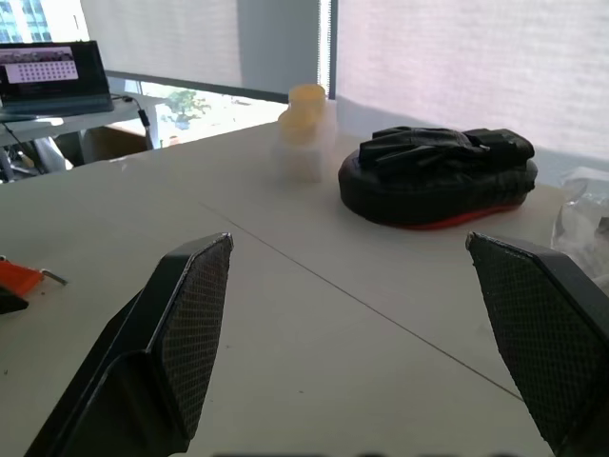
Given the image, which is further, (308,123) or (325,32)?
(325,32)

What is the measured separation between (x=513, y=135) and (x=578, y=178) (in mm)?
96

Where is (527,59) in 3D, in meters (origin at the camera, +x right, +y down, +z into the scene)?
(0.399, -0.298, 0.657)

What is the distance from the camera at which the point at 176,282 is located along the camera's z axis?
0.069m

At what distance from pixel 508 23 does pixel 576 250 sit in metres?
0.543

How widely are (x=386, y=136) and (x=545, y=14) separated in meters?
0.412

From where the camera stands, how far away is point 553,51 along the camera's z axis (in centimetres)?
62.7

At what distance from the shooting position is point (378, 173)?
43.3 centimetres

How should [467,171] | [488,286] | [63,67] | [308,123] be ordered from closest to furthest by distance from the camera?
[488,286] → [467,171] → [308,123] → [63,67]

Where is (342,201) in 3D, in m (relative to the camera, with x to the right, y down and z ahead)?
(0.052, -0.034, 0.485)

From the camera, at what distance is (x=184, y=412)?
0.066 metres

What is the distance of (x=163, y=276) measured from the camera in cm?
7.1

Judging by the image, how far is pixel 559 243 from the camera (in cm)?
31.1

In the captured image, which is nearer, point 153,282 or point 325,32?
point 153,282

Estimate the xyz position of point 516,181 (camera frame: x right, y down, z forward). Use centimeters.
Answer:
(25.7, -5.6, 44.7)

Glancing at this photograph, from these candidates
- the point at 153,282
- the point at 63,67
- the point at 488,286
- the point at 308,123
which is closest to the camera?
the point at 153,282

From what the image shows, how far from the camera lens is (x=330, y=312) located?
30.5 cm

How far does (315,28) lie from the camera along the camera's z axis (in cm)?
93.5

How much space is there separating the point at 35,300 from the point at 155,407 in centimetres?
33.6

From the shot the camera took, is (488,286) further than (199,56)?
No

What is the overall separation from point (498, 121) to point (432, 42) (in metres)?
0.211

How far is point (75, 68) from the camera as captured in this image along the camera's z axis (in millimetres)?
1214

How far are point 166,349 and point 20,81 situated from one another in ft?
4.896
